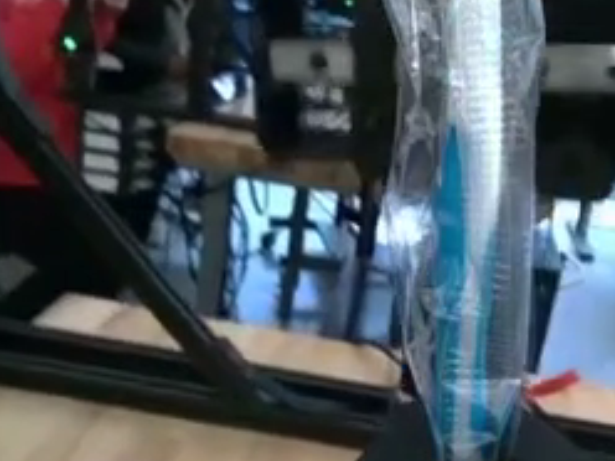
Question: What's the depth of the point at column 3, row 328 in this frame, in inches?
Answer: Approx. 26.4 in

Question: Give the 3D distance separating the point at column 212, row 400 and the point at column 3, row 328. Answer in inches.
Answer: Approx. 7.4 in

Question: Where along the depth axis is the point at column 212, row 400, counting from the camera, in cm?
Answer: Approx. 60.5 cm

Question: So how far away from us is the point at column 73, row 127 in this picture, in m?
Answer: Approx. 1.756 m

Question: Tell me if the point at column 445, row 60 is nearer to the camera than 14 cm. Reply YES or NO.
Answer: YES

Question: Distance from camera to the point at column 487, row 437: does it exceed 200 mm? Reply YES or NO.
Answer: NO

